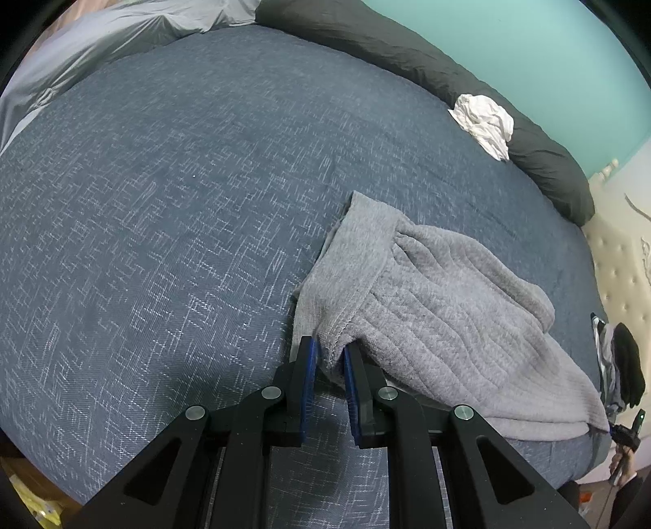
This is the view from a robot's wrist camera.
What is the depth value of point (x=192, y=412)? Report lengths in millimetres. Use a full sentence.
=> Point (x=192, y=412) has a depth from the camera of 60 millimetres.
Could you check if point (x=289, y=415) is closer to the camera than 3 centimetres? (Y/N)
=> N
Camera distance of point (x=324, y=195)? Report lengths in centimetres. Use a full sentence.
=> From the viewpoint of this photo, point (x=324, y=195) is 24.9 centimetres away.
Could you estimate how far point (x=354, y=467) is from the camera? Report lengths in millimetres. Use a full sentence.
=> Point (x=354, y=467) lies at roughly 141 millimetres from the camera.
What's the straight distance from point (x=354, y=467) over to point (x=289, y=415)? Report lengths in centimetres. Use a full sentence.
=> The distance of point (x=354, y=467) from point (x=289, y=415) is about 12.5 centimetres.
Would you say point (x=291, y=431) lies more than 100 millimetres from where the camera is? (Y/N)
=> N
